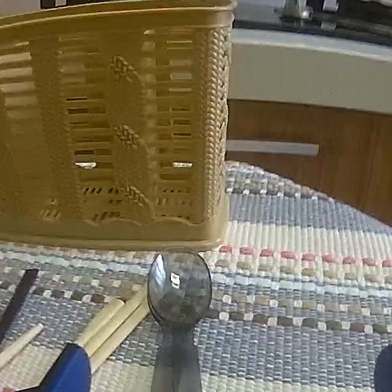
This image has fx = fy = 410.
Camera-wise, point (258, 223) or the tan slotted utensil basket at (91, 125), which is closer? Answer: The tan slotted utensil basket at (91, 125) is closest.
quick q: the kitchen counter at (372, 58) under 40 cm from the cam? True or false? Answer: true
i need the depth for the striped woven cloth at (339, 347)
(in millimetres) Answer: Maybe 191 mm.
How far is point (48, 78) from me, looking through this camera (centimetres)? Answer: Depth: 20.7 cm.
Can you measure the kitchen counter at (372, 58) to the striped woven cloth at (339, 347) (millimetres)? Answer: That's roughly 243 mm.
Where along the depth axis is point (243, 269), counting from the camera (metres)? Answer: 0.244 m.
